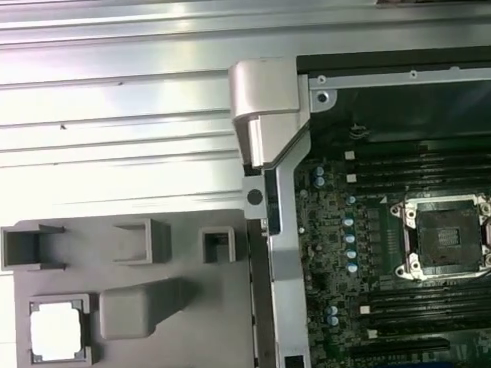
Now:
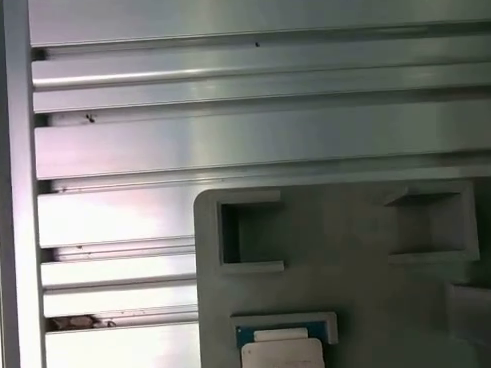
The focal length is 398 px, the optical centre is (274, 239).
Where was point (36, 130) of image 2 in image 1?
out of view
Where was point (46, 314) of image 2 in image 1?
out of view
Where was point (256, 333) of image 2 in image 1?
[41, 306]
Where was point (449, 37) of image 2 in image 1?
[177, 121]
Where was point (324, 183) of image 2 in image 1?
[95, 215]
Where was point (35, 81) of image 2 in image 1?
out of view
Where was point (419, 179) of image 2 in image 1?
[152, 212]
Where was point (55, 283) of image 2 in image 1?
out of view
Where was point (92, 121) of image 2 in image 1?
out of view
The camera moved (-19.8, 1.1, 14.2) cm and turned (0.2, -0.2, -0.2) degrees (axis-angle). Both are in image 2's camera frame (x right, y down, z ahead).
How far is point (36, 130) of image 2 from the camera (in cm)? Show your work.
In image 1: out of view, so can't triangulate
Estimated depth ≈ 23.0 cm
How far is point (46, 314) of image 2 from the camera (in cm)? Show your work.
In image 1: out of view, so can't triangulate
Estimated depth ≈ 22.6 cm
